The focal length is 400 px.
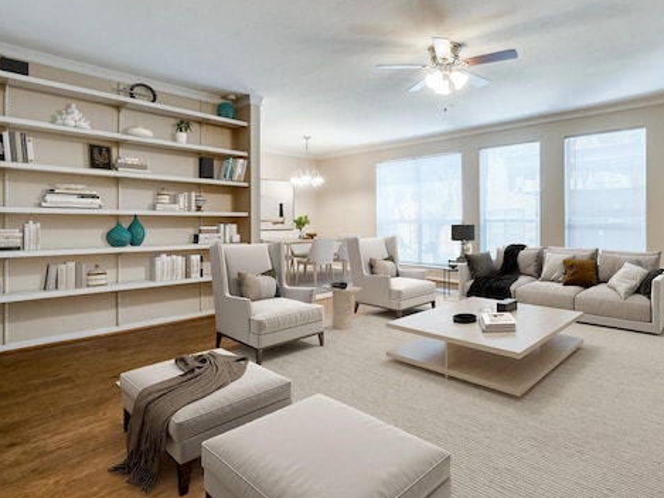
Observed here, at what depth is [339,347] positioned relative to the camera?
152 inches

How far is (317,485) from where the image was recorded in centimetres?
124

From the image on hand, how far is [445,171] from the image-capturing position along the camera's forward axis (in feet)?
24.0

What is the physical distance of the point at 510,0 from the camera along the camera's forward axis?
2.68m

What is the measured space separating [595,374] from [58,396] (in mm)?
3906

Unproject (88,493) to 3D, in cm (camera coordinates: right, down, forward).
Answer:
(-108, 110, 201)

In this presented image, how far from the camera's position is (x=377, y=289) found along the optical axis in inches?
194

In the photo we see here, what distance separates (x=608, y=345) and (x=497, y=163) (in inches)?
152

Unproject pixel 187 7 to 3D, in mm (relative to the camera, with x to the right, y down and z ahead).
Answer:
(-1067, -1826, 3087)

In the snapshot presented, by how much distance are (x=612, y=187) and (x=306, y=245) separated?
16.7 feet

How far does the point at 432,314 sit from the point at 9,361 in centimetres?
375

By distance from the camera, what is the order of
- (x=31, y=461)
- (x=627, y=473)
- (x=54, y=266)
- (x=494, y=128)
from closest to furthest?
(x=627, y=473) < (x=31, y=461) < (x=54, y=266) < (x=494, y=128)

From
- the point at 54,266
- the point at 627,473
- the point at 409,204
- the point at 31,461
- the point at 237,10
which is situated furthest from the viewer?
the point at 409,204

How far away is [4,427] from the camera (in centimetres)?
268

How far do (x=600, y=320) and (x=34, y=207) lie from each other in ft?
19.6

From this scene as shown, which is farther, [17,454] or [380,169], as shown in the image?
[380,169]

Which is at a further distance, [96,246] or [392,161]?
[392,161]

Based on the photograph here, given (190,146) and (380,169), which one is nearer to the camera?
(190,146)

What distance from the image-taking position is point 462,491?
70.2 inches

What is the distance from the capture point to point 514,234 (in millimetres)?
6382

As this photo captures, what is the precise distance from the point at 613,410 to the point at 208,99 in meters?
5.41

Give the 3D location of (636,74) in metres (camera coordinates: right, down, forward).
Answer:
(3.33, -1.91, 3.92)

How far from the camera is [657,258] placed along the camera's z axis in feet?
13.6
